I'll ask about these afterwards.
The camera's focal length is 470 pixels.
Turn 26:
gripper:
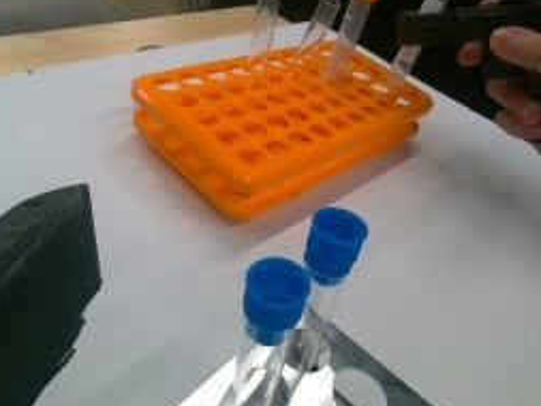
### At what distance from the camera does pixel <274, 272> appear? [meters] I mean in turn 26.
roughly 0.118m

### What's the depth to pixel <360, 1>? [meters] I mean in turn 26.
roughly 0.347m

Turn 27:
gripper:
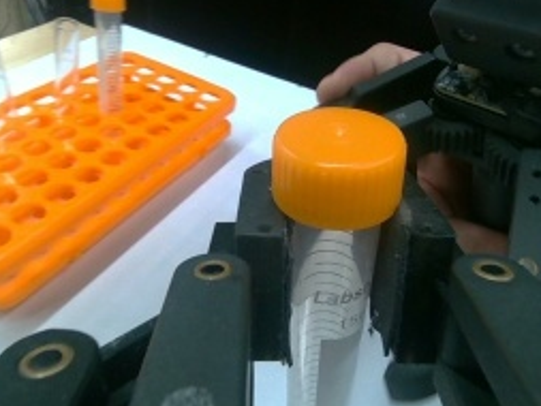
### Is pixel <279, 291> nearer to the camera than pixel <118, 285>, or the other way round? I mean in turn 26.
pixel <279, 291>

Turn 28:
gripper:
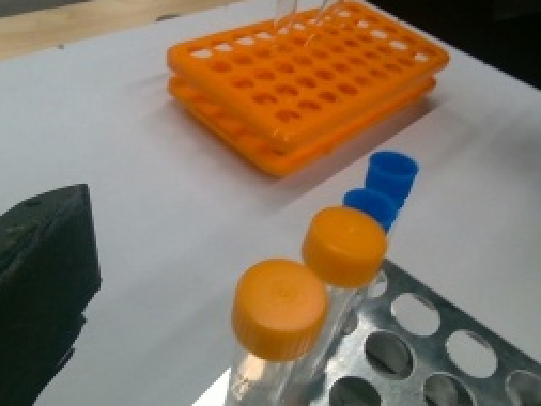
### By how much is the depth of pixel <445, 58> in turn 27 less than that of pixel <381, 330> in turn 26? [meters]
0.095m

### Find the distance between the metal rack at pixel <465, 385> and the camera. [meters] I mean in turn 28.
roughly 0.160m

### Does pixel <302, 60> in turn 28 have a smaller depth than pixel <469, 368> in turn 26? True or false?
false

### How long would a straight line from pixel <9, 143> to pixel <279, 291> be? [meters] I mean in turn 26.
roughly 0.269m

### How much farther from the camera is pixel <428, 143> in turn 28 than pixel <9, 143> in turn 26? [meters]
0.091m

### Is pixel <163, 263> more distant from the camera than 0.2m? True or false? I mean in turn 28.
true

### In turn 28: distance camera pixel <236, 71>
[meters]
roughly 0.325m

